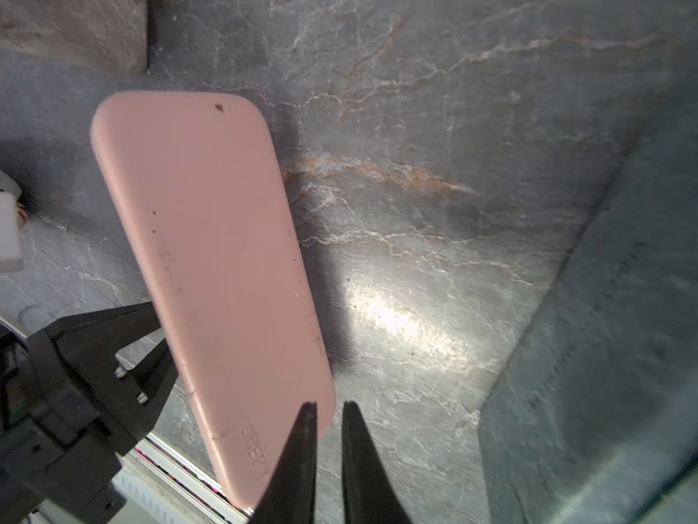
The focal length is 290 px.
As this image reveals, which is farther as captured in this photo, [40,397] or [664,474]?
[40,397]

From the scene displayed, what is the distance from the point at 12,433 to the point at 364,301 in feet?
0.527

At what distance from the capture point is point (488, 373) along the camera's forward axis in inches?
6.24

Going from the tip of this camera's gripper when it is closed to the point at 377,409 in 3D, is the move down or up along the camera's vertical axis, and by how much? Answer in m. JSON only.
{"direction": "down", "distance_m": 0.037}

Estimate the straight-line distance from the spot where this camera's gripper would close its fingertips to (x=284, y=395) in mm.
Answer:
44

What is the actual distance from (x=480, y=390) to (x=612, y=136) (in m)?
0.119

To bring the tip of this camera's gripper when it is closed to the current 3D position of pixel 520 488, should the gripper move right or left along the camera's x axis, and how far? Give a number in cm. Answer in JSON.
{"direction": "right", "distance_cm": 6.9}

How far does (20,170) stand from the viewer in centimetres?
22.0

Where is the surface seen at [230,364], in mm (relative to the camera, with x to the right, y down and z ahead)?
(-48, 38, 115)

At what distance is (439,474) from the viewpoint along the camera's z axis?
7.37 inches

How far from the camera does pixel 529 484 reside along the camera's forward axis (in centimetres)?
11.0

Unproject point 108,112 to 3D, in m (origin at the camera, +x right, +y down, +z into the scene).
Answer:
(-0.077, -0.045, 0.087)

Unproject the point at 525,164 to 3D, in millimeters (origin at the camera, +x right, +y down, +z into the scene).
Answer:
(72, -38, 127)

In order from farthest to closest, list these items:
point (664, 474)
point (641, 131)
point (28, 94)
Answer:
point (28, 94)
point (641, 131)
point (664, 474)

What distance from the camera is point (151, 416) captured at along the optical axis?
6.39 inches

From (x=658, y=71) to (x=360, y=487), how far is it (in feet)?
0.506

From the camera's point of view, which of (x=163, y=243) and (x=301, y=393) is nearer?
(x=163, y=243)

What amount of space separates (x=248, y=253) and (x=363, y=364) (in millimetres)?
98

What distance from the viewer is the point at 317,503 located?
0.758 ft

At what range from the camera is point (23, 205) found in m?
0.233

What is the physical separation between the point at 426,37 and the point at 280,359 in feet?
0.466

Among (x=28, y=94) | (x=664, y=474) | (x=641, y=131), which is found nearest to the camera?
(x=664, y=474)

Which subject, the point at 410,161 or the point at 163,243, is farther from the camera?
the point at 410,161

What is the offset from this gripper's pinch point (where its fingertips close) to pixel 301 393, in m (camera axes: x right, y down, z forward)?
(-0.015, 0.010, 0.044)

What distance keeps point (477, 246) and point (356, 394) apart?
11.1 cm

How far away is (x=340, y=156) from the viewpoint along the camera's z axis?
0.479 feet

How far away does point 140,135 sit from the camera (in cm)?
9.3
